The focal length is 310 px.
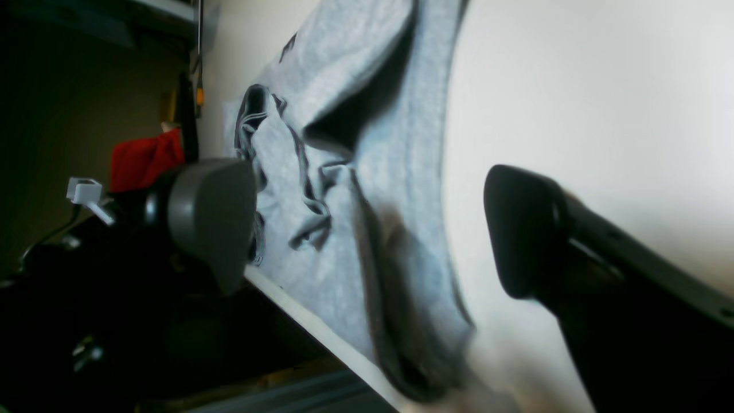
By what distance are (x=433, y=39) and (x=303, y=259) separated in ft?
0.615

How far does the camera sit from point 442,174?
13.7 centimetres

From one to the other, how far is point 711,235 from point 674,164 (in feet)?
0.058

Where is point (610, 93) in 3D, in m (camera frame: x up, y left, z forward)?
(0.031, -0.066, 0.085)

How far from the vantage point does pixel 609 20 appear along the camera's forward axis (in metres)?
0.085

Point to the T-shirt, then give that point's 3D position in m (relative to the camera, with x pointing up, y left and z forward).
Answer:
(355, 172), at (0.022, 0.008, 0.197)

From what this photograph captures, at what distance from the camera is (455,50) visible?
0.130 meters

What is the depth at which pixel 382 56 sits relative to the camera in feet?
0.515

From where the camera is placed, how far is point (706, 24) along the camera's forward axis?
69mm

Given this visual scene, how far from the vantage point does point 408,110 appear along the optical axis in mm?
154

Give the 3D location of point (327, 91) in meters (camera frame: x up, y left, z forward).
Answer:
(0.062, 0.021, 0.169)

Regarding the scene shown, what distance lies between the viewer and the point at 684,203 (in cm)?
7.2

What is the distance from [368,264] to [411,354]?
0.048 m

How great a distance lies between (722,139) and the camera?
0.220 ft

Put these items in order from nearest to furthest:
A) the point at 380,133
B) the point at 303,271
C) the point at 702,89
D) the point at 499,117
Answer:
1. the point at 702,89
2. the point at 499,117
3. the point at 380,133
4. the point at 303,271

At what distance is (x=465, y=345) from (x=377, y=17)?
169 mm

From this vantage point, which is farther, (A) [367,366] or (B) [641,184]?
(A) [367,366]
